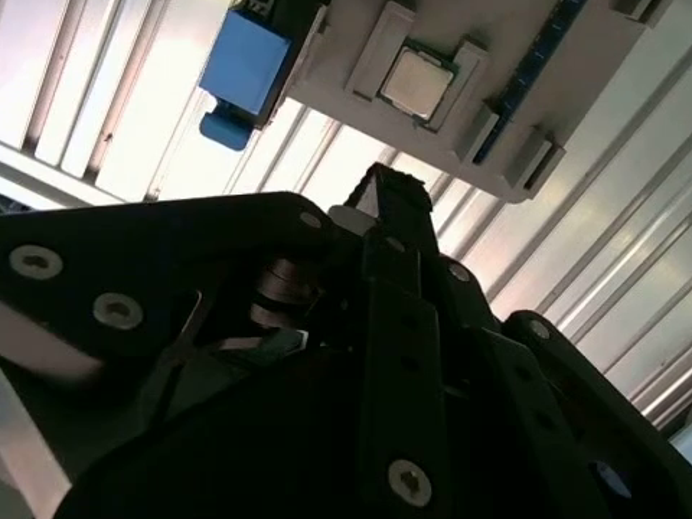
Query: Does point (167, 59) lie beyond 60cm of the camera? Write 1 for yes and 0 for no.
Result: 0
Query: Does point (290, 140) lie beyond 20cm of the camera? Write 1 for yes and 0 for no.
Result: 1
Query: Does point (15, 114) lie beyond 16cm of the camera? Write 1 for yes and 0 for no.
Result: 1
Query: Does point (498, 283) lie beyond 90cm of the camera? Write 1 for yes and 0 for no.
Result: 0
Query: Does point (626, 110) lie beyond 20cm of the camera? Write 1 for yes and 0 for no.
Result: 1
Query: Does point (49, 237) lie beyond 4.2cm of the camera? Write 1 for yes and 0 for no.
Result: 1
